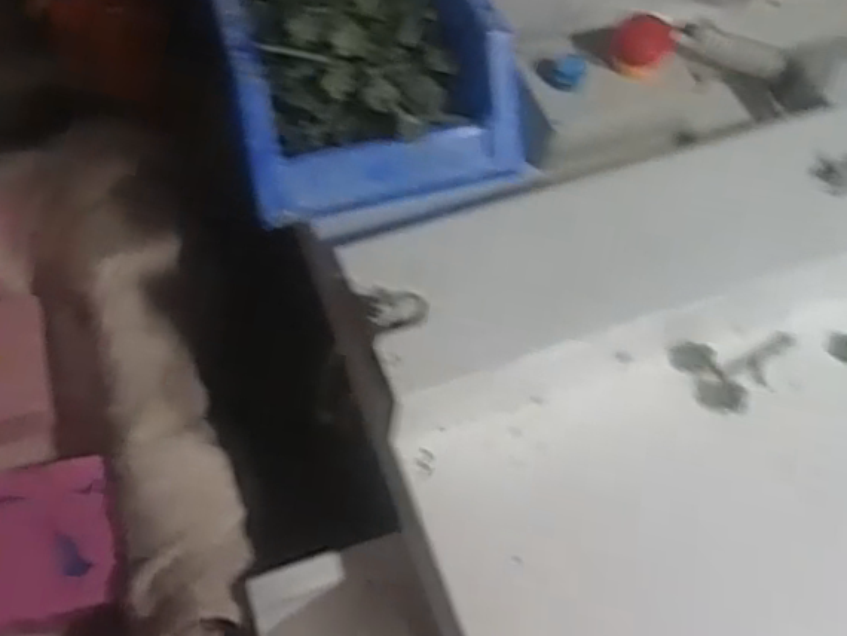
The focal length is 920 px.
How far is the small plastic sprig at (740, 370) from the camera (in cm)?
40.0
